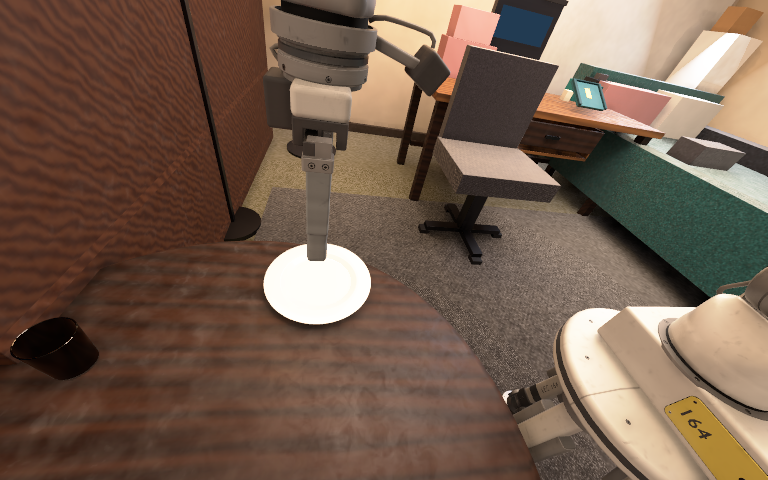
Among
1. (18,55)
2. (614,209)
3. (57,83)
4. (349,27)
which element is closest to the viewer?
(349,27)

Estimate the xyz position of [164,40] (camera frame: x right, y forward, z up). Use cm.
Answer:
(-63.5, 79.0, 57.7)

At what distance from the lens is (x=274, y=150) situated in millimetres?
2167

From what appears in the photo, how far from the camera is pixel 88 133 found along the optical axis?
561mm

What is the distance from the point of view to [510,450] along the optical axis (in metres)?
0.489

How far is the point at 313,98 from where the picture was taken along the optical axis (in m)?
0.176

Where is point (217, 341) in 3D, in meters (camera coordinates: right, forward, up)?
(-0.328, 0.539, -0.200)

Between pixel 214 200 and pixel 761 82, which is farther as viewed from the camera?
pixel 761 82

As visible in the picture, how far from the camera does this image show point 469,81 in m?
1.352

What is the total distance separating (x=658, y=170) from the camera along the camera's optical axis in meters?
1.696

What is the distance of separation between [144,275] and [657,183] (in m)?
2.524

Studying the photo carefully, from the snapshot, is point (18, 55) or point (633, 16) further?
point (633, 16)

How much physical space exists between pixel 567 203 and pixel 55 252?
2952 mm

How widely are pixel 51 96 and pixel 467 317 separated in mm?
1392

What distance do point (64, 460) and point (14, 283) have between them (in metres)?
0.288

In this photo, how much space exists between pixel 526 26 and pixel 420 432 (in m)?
2.302

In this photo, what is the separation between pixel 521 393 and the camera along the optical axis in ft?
2.982

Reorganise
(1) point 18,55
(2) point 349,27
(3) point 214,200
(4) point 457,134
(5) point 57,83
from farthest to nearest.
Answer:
(4) point 457,134 > (3) point 214,200 > (5) point 57,83 > (1) point 18,55 > (2) point 349,27

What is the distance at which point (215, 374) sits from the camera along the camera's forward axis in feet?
1.624

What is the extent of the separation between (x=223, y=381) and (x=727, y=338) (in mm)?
758

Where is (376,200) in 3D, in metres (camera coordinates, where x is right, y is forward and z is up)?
(-0.051, 1.868, 0.270)

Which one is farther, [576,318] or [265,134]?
[265,134]

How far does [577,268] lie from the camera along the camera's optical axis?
1.701 m
